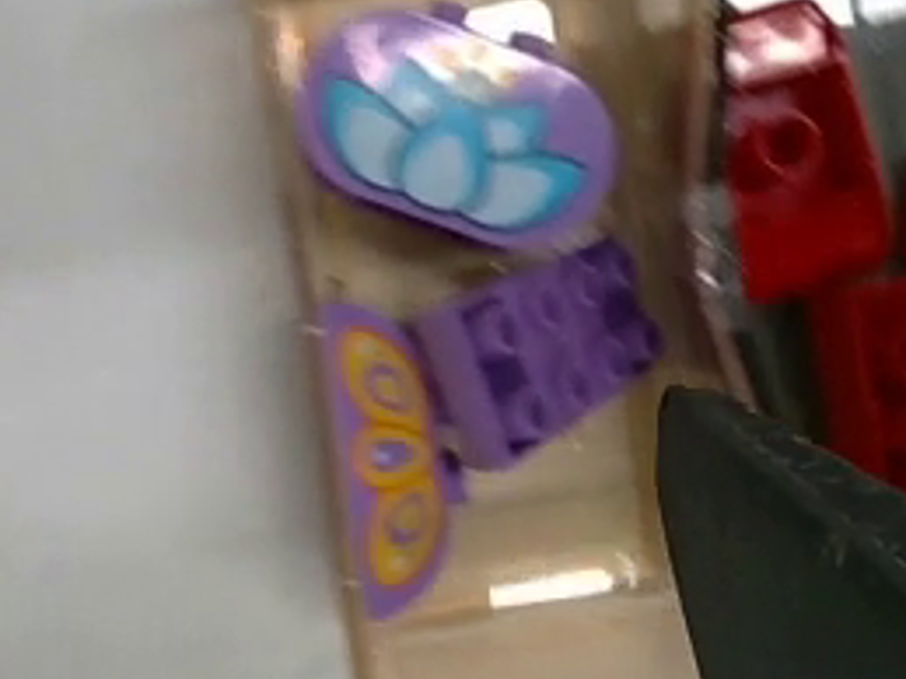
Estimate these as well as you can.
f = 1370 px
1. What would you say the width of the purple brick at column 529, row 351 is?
Probably around 3.1 cm.
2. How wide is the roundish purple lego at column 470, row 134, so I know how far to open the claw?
Probably around 3.8 cm.
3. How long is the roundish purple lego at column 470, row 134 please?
Estimated 6.2 cm.
